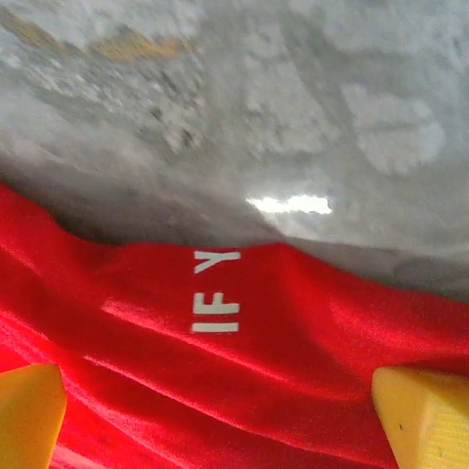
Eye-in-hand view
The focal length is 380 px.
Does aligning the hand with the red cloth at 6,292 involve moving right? No
